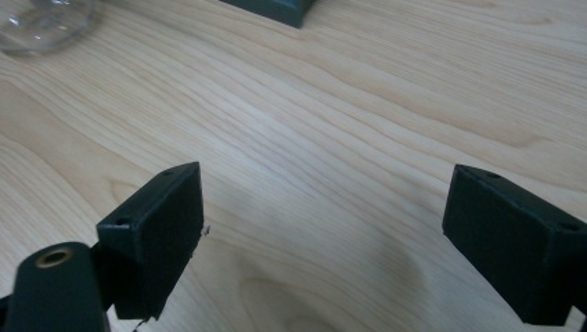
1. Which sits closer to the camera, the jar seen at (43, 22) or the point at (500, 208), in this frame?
The point at (500, 208) is the nearer one.
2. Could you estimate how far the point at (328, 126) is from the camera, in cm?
It's roughly 14.8 cm from the lens.
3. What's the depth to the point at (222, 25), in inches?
Close to 7.6 in.
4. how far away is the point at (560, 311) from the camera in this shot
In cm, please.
About 6.5 cm.
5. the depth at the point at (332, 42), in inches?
About 7.1 in.
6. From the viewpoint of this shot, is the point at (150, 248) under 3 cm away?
No.
